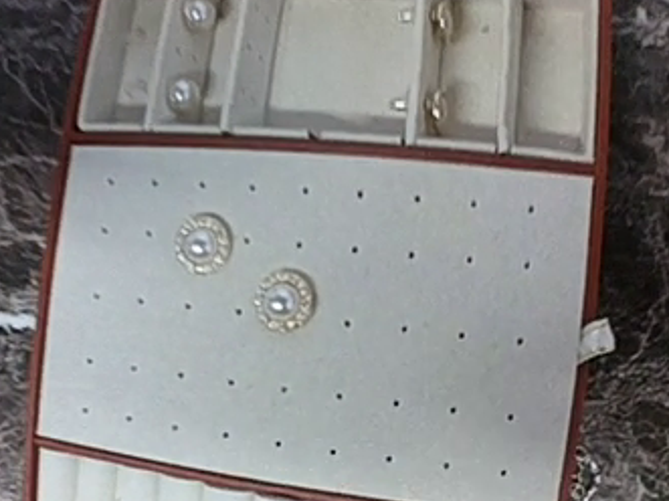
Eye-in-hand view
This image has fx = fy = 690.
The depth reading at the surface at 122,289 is 7 in.
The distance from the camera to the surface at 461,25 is 7 in.
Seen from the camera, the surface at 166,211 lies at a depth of 7 in.
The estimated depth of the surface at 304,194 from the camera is 7 in.
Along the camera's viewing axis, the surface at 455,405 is 7 in out.
